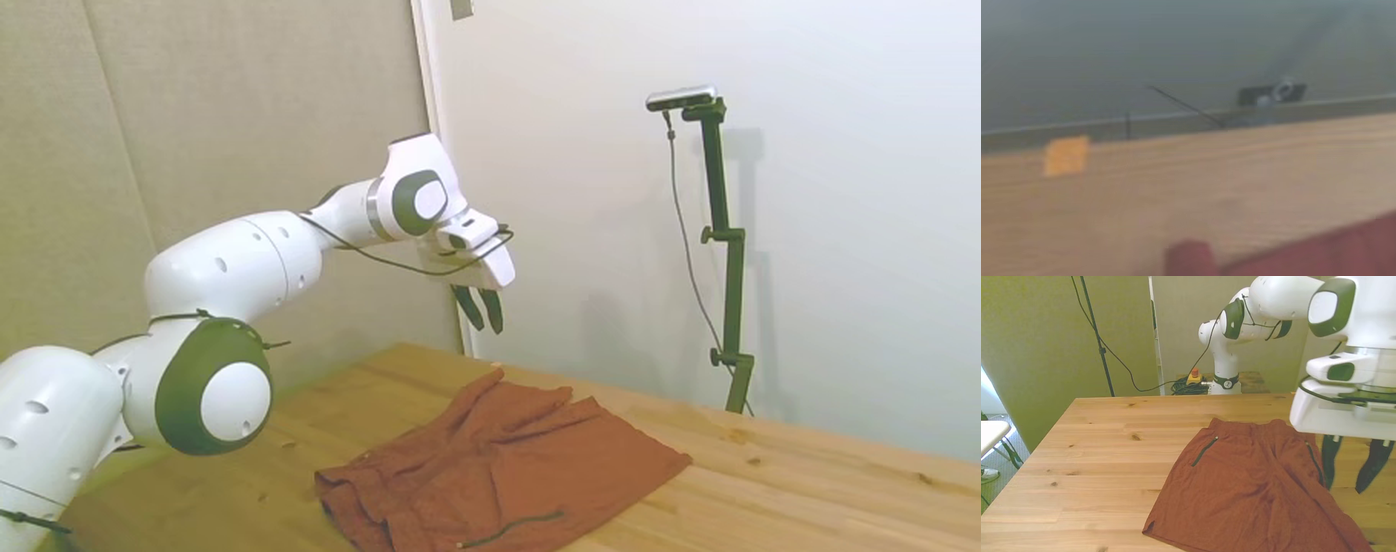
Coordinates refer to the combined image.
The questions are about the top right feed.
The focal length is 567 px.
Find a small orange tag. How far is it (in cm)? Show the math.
Location: (1065, 155)
Opposite edges: (1044, 156), (1088, 156)
Apparent size = 1088 - 1044 = 44 px
Real size: about 2.4 cm
Distance from the camera = focal length * real size / apparent size = 567 * 2.4 / 44 = 30.9 cm
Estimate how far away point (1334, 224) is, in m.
0.313
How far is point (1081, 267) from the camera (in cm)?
30.0
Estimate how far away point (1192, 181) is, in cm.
31.7
